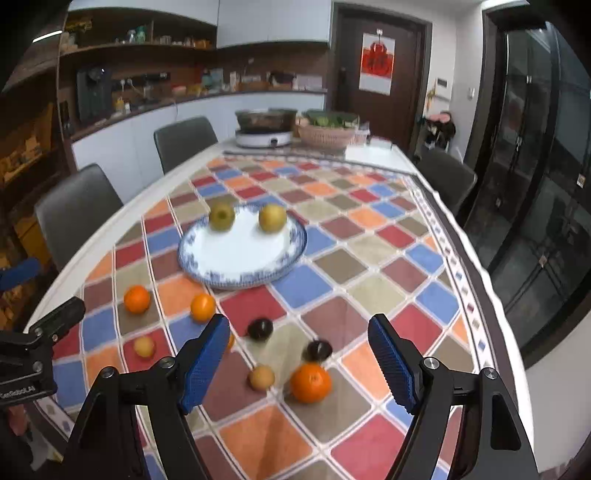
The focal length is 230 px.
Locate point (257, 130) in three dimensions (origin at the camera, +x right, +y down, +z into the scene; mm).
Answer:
(-164, -491, 800)

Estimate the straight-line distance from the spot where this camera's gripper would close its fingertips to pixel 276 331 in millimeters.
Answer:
145

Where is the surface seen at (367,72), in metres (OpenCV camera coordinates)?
(0.696, -1.846, 1.680)

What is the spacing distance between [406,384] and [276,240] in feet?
1.106

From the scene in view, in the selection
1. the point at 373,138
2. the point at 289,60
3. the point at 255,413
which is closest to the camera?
the point at 255,413

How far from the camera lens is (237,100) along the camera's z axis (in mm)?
1677

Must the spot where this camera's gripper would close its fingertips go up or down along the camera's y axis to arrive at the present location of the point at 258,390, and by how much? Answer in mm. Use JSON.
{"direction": "down", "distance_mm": 104}

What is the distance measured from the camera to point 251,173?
2.043ft

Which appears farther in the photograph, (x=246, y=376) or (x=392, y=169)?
(x=392, y=169)

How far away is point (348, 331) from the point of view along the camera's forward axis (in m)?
0.264

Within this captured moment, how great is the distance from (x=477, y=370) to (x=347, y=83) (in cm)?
249.7

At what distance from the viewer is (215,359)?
9.1 cm

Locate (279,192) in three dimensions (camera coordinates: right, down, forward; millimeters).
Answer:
(-46, -147, 530)

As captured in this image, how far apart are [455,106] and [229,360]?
2494 millimetres

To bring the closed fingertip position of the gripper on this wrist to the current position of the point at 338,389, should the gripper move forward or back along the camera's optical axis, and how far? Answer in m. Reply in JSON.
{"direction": "forward", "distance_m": 0.079}

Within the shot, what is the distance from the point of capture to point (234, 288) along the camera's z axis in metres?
0.306

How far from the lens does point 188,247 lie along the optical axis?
35.3cm

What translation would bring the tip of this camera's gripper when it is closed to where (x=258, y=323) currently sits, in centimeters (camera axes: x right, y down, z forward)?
(-4.5, 3.9, 11.0)

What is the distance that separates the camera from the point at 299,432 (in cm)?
17.1

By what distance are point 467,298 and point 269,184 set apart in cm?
51.1

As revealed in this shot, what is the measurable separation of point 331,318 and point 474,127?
197.8cm

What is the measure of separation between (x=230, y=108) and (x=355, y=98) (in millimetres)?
1261

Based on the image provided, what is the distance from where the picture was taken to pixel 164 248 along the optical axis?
364 mm

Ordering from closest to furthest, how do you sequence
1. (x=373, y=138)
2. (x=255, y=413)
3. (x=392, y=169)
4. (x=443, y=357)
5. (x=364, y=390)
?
(x=255, y=413), (x=364, y=390), (x=443, y=357), (x=392, y=169), (x=373, y=138)

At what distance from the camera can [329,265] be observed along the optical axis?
35.0cm

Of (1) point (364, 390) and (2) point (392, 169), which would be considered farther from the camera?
(2) point (392, 169)
